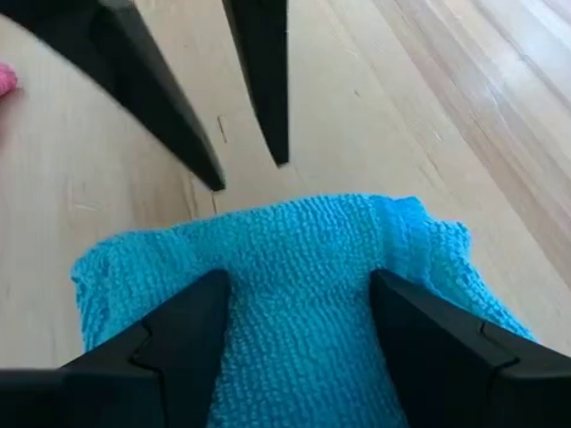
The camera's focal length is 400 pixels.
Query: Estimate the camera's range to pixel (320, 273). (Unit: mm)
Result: 109 mm
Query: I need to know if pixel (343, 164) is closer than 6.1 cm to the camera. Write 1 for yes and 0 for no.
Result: 0
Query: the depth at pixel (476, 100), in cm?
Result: 15.6 cm
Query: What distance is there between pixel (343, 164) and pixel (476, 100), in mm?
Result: 62 mm
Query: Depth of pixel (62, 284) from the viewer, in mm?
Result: 117 mm
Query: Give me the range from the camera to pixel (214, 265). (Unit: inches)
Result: 4.4 in
